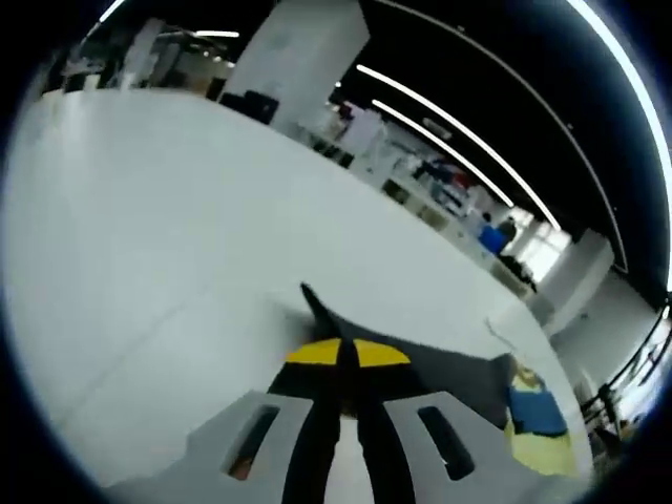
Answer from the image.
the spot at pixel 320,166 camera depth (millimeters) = 760
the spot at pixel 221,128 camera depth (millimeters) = 566
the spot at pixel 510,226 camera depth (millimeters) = 3675
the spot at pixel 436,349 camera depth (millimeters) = 246
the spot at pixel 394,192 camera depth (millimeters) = 4656
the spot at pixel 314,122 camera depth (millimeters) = 2048
